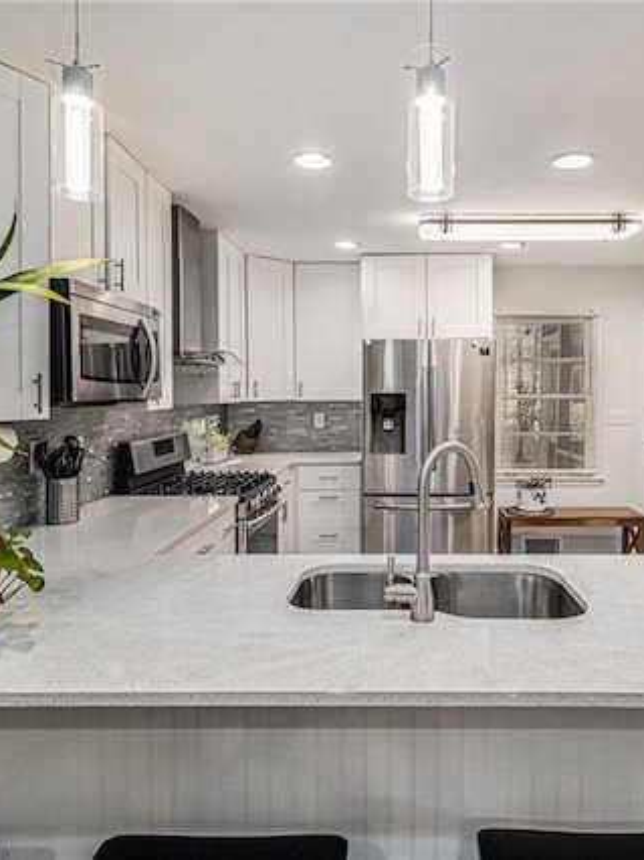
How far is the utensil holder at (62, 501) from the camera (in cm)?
290.0
